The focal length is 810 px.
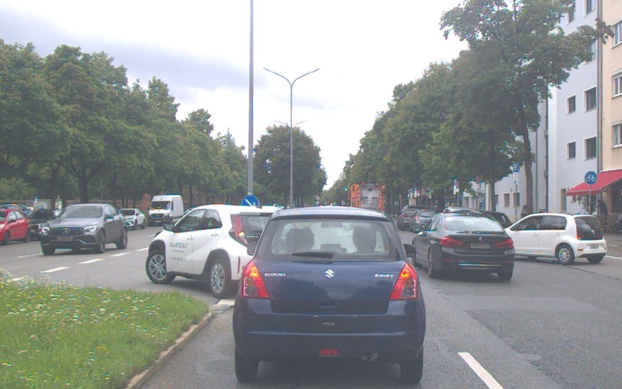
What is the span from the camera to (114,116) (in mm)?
53032

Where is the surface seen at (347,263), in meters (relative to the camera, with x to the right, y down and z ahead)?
(0.31, 0.55, 6.73)

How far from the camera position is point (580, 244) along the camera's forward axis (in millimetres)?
23015

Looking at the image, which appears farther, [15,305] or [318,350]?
[15,305]

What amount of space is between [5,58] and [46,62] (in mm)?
7768

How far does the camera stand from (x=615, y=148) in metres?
45.0

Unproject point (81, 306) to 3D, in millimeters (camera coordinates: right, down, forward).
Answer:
(-2590, 1211, 9239)

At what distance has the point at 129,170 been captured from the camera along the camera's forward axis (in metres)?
67.1

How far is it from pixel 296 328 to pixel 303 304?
20cm

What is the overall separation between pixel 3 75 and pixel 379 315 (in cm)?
3777

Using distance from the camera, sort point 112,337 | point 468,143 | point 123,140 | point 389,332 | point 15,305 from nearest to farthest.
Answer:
point 389,332
point 112,337
point 15,305
point 468,143
point 123,140

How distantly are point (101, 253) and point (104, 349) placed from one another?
68.8ft

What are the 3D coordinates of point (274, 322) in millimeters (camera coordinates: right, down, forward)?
(-302, 1019, 6706)

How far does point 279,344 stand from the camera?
6599 mm

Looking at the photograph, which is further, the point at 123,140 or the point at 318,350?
the point at 123,140

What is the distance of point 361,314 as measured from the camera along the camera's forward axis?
6604 mm

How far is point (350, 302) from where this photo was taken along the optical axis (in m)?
6.66

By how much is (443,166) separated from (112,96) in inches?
923

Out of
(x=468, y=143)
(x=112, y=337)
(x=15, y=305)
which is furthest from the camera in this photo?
(x=468, y=143)

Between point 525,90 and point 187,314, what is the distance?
83.2 feet

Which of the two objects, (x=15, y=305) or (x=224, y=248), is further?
(x=224, y=248)

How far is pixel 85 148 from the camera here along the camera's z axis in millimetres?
49314

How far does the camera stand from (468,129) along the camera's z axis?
39784mm
